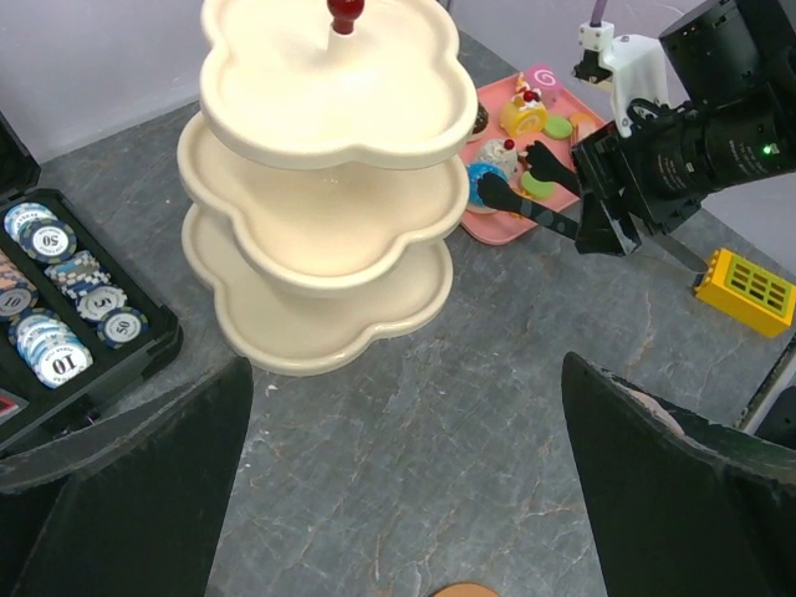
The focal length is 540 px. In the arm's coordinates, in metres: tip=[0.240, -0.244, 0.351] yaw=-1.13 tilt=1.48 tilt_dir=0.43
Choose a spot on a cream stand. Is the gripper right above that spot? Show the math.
Cream stand: at (331, 282)
Spot straight below the gripper: (347, 561)
Gap right in the image ≈ -0.029 m
Gap up in the image ≈ 0.168 m
Image right, in the arm's axes = (cos(yaw), sin(yaw)) = (cos(-1.13), sin(-1.13)) = (0.427, -0.904)
Image up, in the arm's axes = (-sin(yaw), cos(yaw)) = (0.904, 0.427)
Move = gap right * image right + gap up * image up = -0.029 * (0.427, -0.904) + 0.168 * (0.904, 0.427) = (0.139, 0.098) m
Target = tip + move = (0.240, -0.244) + (0.139, 0.098) = (0.379, -0.146) m
Length of the move = sqrt(0.139^2 + 0.098^2) = 0.170 m
Lined up (within 0.02 m)? 0.170 >= 0.02, so no
